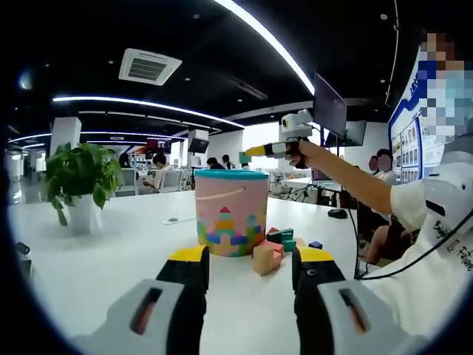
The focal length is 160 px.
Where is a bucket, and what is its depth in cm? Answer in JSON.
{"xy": [230, 196], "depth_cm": 33.0}
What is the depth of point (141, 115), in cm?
414.8
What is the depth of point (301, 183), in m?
2.217
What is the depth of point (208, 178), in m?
0.337
